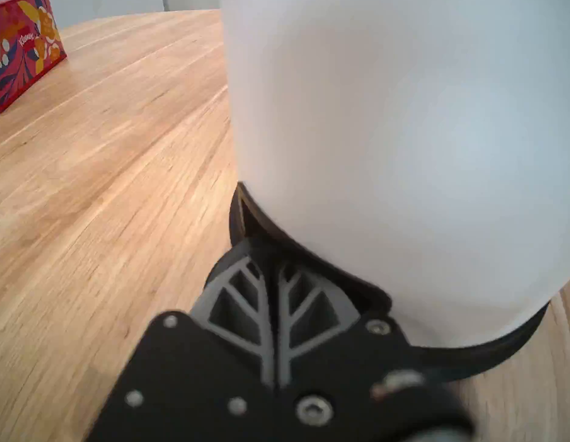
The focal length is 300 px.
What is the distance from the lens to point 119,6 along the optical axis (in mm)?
1733

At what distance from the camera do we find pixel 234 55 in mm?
79

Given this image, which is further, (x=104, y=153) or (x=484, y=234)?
(x=104, y=153)

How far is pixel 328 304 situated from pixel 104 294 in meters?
0.110

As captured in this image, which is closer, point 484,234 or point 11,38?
point 484,234

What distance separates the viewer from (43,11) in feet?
1.093

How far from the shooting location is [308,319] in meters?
0.083

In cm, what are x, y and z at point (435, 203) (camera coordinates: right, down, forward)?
(3.4, -0.3, 6.5)

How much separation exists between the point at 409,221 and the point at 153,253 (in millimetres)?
128

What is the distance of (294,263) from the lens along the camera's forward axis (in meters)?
0.097

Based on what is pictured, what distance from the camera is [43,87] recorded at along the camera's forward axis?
320 millimetres

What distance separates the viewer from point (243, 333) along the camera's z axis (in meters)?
0.083

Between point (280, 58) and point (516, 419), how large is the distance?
15.1 cm

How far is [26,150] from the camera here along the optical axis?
0.217 m

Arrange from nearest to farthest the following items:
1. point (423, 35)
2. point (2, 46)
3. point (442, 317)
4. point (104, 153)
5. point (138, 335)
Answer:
1. point (423, 35)
2. point (442, 317)
3. point (138, 335)
4. point (104, 153)
5. point (2, 46)

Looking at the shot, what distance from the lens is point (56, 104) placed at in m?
0.279

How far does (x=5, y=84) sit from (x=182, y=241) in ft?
1.142

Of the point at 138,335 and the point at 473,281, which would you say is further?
the point at 138,335

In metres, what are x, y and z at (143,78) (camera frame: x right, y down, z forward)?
(-0.172, -0.170, 0.321)

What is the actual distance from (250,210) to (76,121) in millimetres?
256

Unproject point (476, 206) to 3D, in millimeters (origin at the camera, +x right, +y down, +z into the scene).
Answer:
(43, -3, 63)

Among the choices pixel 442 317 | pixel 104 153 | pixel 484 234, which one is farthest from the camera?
pixel 104 153

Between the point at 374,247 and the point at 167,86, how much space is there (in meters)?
0.313
